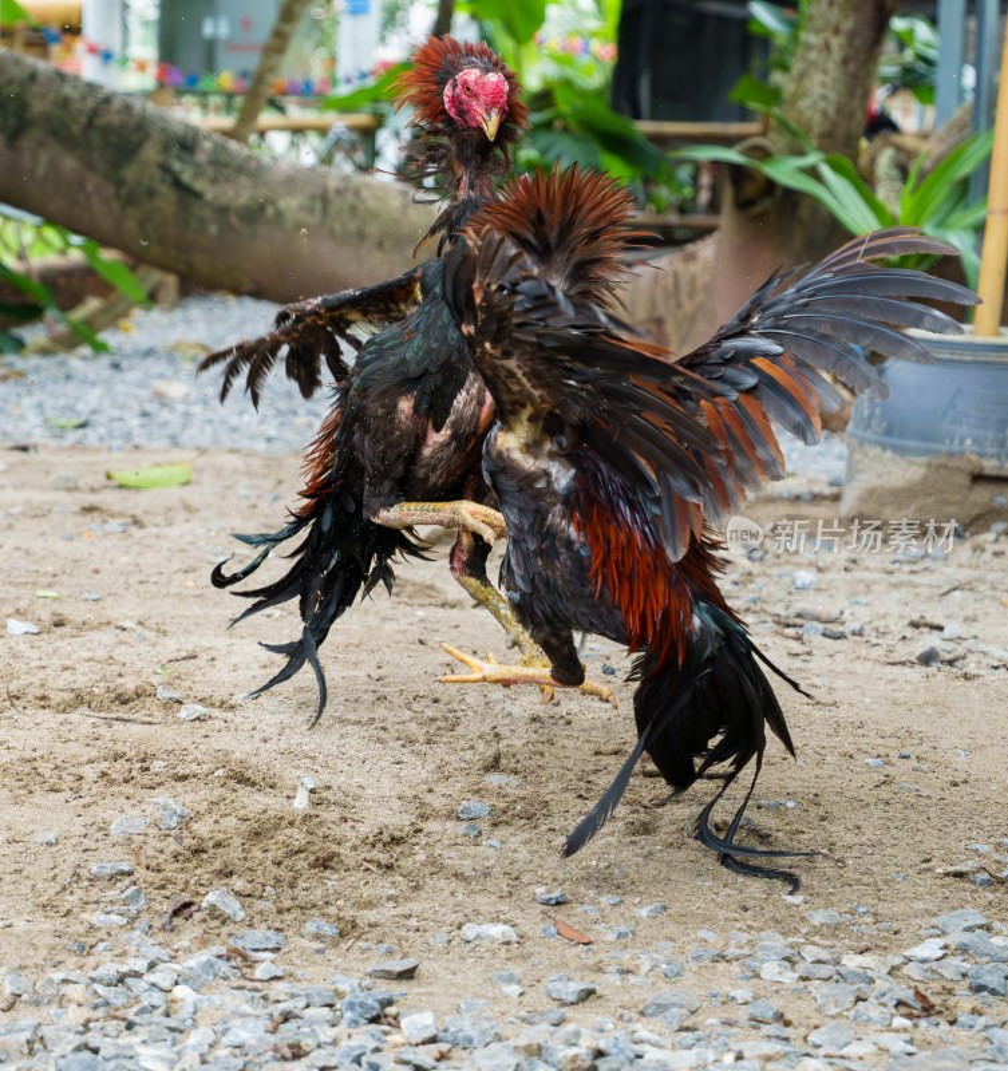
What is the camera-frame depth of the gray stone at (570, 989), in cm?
197.1
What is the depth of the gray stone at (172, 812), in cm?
249.0
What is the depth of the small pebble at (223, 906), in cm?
220.9
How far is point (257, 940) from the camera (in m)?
2.129
